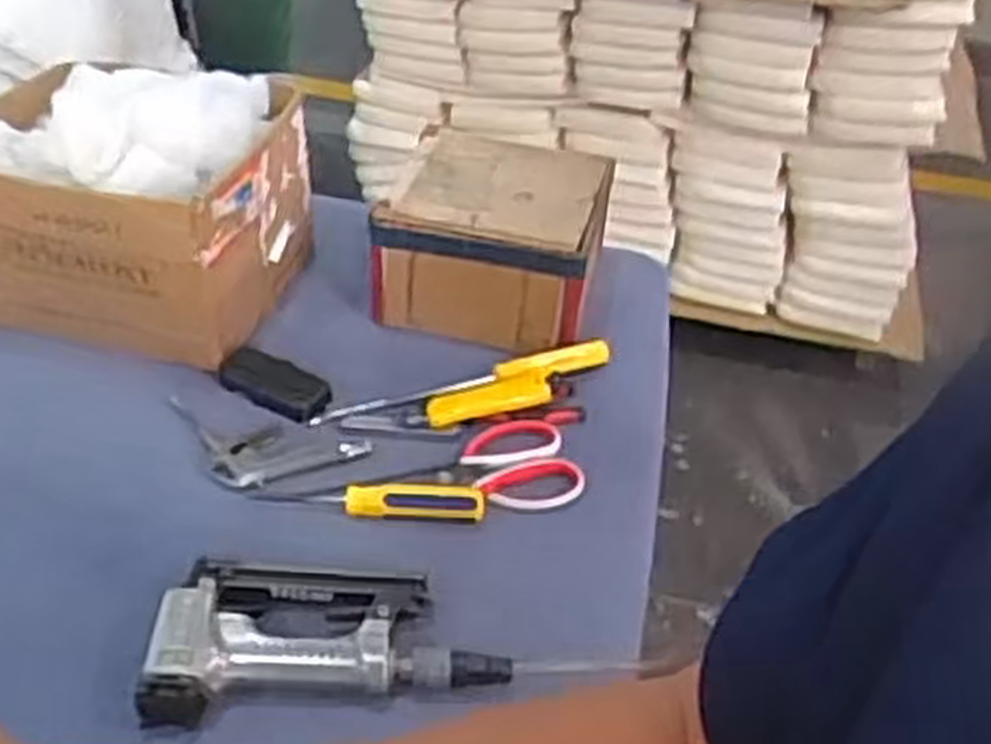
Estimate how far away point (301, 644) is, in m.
0.797
